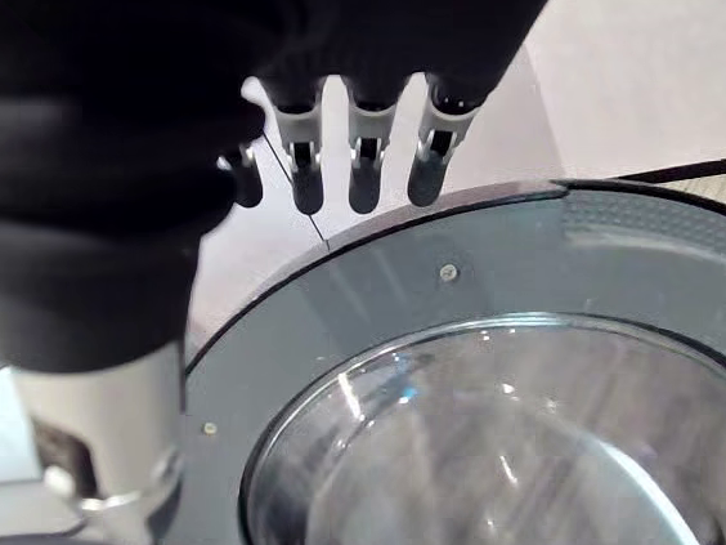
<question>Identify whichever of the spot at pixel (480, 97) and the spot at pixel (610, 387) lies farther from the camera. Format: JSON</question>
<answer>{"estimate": "spot at pixel (610, 387)"}</answer>
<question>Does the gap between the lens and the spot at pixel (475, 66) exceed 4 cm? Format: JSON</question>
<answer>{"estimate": true}</answer>
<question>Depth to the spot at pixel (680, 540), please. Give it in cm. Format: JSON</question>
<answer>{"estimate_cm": 16.9}</answer>
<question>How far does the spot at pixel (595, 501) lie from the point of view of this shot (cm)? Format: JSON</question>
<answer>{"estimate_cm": 17.6}</answer>
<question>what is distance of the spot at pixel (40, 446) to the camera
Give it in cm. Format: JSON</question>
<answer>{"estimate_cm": 7.5}</answer>
